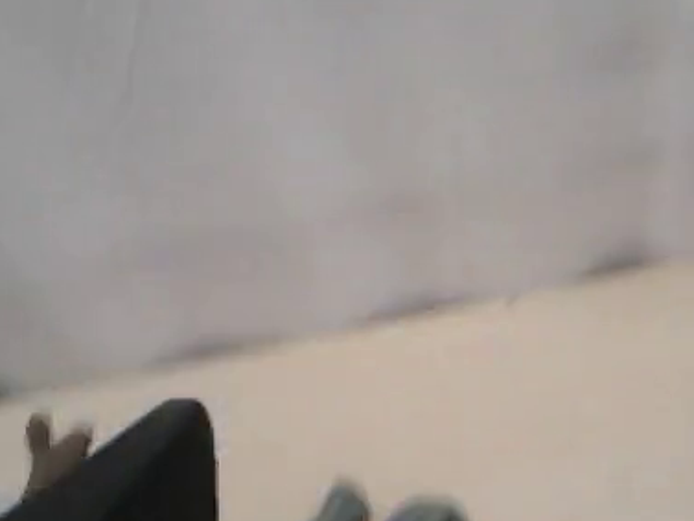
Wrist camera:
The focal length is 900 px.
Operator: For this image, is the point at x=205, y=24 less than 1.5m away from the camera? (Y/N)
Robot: Y
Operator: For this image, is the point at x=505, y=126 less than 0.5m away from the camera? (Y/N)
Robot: N
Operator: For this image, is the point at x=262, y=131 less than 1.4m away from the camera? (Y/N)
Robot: Y
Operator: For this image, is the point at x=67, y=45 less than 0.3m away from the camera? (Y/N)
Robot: N
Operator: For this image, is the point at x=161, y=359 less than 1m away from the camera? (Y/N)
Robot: Y
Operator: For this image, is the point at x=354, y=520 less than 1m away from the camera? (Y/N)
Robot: Y
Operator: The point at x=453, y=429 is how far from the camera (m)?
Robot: I'd estimate 0.665m.
